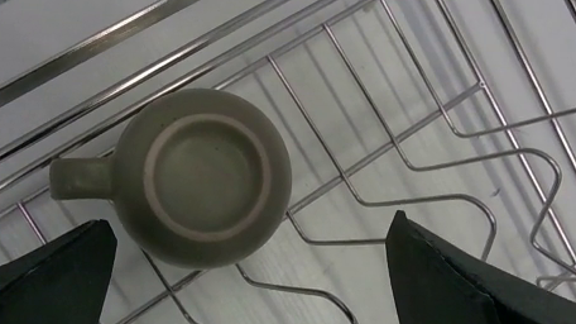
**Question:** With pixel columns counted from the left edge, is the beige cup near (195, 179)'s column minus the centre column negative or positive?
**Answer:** negative

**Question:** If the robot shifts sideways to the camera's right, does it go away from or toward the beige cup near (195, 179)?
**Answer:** away from

